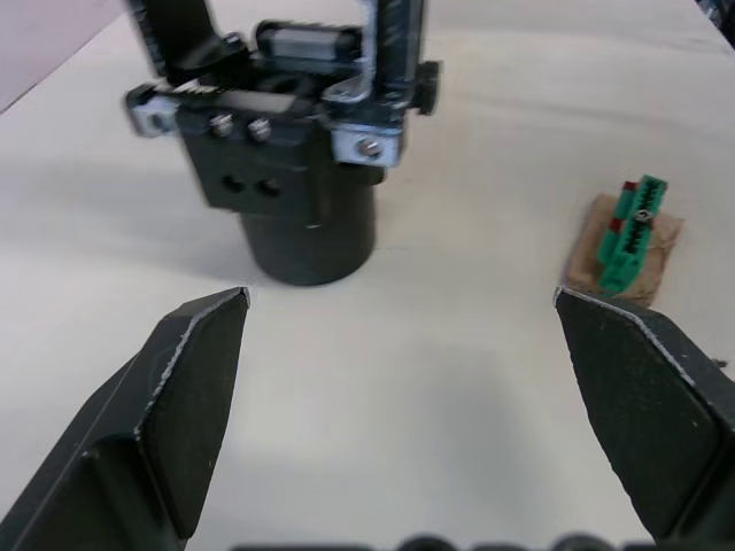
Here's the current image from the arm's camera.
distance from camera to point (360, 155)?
It's 10.5cm away.
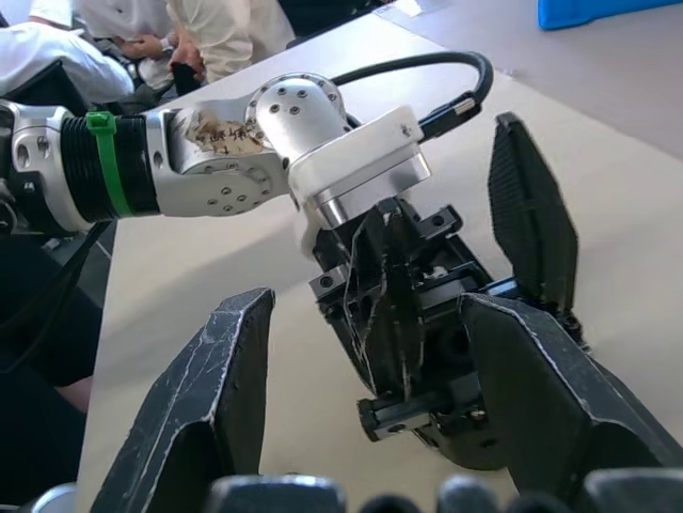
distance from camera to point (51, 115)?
It's 21.3cm away.
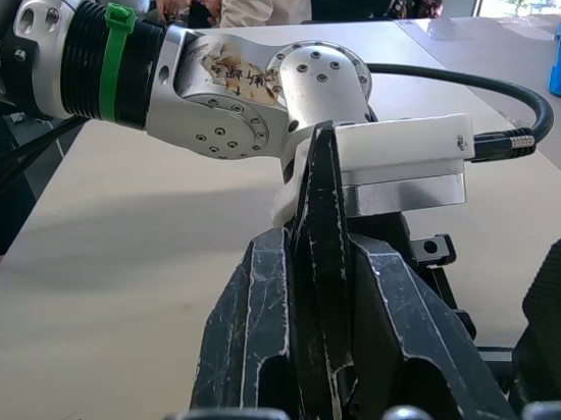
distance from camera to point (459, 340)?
It's 6.1cm away.
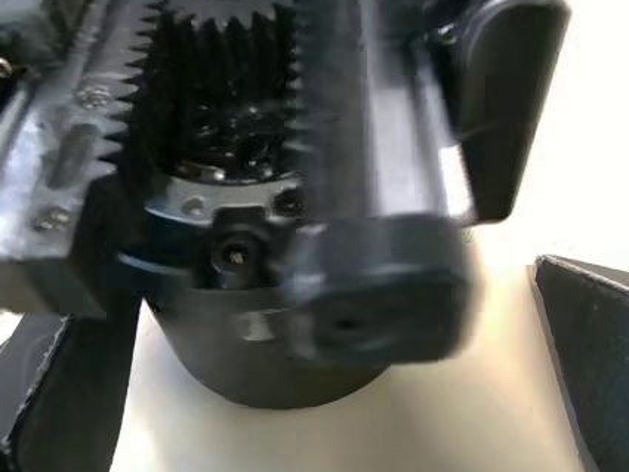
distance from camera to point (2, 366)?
It's 6.5cm away.
